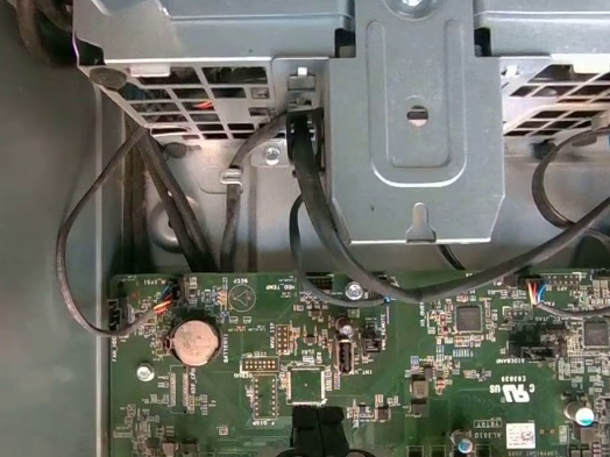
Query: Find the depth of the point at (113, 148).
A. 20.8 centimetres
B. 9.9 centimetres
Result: A
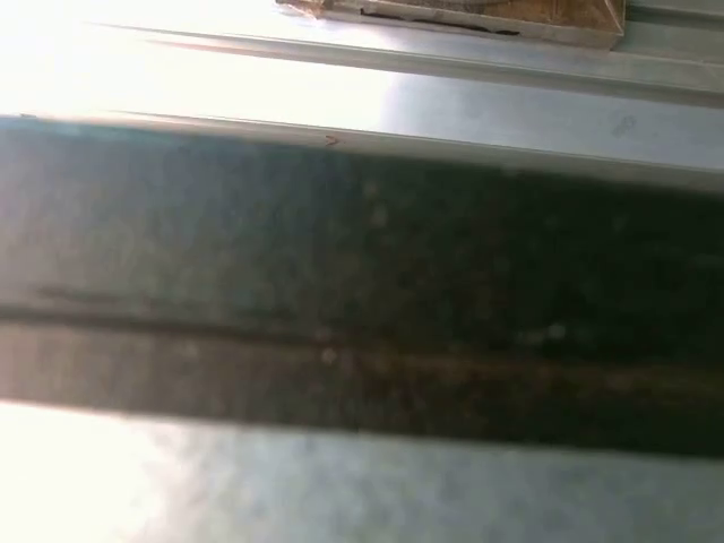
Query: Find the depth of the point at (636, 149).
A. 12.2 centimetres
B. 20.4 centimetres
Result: B
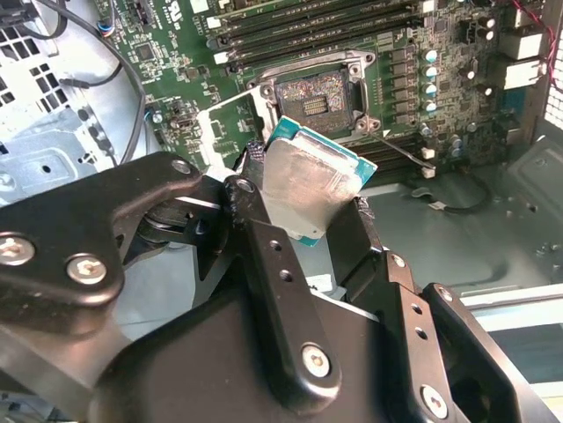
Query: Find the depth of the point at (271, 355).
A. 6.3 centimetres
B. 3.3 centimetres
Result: A
